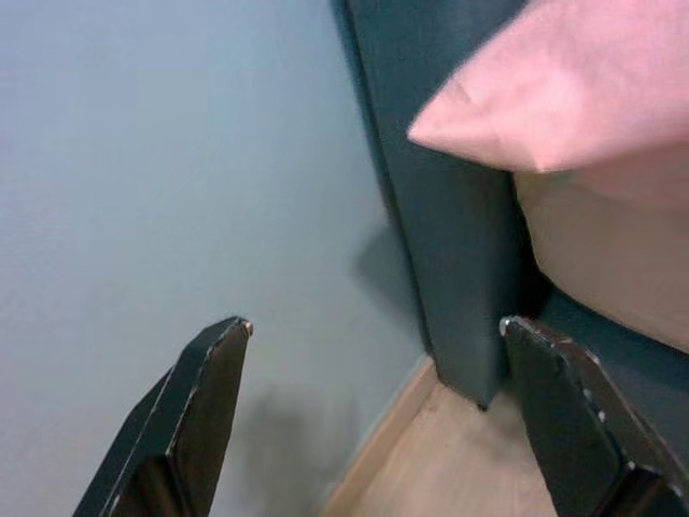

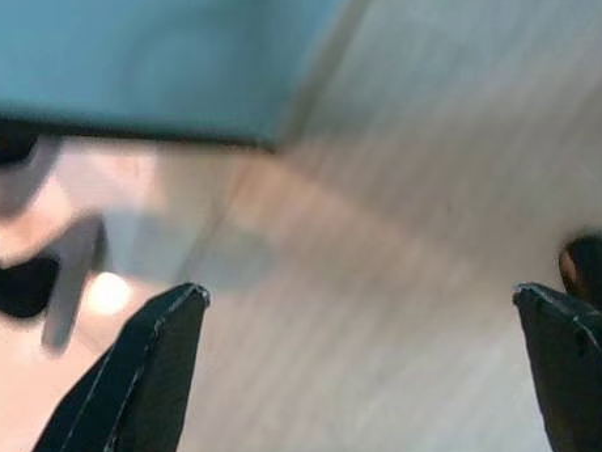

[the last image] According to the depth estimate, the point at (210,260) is 81.4 cm from the camera.
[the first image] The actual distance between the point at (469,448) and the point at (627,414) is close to 75.0 cm.
